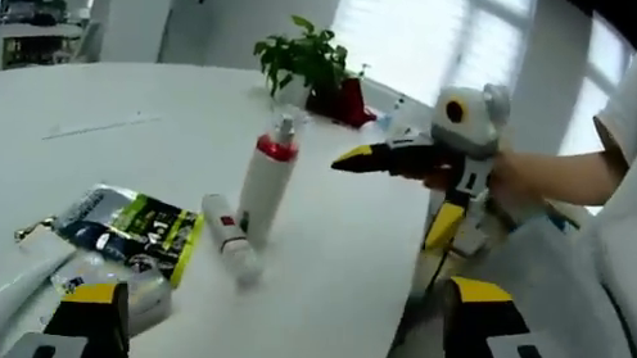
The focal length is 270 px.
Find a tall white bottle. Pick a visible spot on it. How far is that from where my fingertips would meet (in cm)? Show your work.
Where the fingertips would meet: at (281, 265), depth ~ 12.4 cm
Tall white bottle: at (274, 154), depth ~ 26.9 cm
Forward = object depth - fingertip depth = 26.9 - 12.4 = 14.5 cm
Right of the fingertips ~ -1.0 cm
Down from the fingertips ~ -5.6 cm
Distance = sqrt(forward**2 + right**2 + down**2) = sqrt(14.5**2 + (-1.0)**2 + (-5.6)**2) = 15.6 cm
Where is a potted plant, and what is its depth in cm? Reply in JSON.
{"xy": [299, 64], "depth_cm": 92.9}
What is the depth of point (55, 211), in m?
0.232
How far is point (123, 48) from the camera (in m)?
2.318
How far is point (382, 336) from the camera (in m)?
0.238
